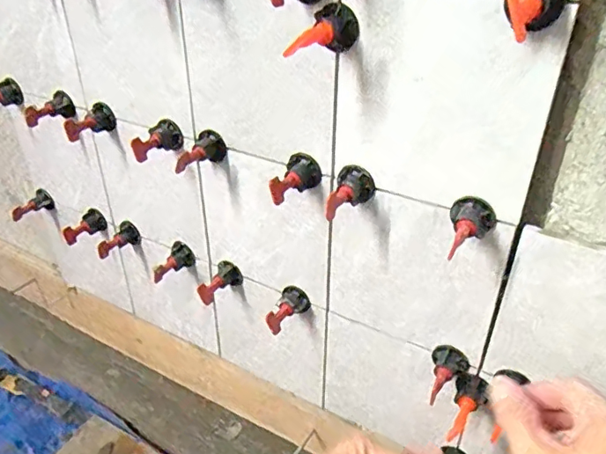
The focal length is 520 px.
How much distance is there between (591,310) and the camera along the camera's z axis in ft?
1.26

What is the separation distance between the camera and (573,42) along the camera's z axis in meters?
0.32

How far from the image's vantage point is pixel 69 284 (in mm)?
798

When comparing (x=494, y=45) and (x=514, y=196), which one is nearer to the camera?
(x=494, y=45)

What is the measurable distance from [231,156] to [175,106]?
76 mm

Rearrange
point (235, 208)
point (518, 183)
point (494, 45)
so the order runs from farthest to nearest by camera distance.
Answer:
1. point (235, 208)
2. point (518, 183)
3. point (494, 45)

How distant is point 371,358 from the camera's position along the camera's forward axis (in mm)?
529

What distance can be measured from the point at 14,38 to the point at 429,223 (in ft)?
1.65

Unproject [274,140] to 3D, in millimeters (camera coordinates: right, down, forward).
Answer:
(-25, -76, 454)

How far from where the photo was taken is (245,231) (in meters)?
0.53

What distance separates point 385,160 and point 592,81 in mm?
148

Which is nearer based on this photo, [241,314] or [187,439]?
[241,314]

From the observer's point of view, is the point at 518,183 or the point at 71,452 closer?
the point at 518,183

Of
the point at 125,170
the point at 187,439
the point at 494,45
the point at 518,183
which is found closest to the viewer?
the point at 494,45

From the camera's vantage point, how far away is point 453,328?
457 mm

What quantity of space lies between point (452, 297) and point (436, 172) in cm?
11.4

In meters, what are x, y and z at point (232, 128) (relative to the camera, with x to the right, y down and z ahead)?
(-0.065, -0.090, 0.474)

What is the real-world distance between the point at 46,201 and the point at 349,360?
461mm

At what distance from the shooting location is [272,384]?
25.30 inches

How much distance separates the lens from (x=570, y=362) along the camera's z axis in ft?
1.35

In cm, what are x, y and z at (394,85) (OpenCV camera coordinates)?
(6.6, -10.2, 37.7)

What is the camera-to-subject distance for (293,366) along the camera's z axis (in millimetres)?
596

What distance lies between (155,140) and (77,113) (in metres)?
0.14
